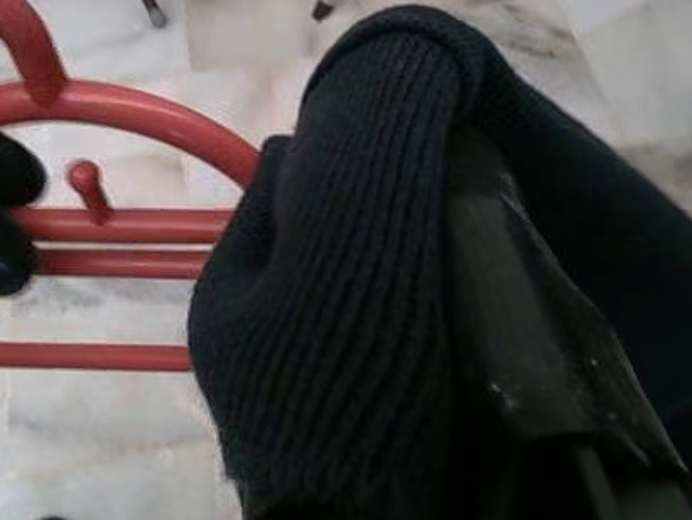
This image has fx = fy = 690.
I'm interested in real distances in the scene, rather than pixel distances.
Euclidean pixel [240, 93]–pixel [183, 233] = 92.6 cm
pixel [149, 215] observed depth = 16.8 cm
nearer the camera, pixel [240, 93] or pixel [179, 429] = pixel [179, 429]
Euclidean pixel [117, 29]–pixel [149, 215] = 106.0 cm
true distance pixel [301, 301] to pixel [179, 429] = 82.5 cm
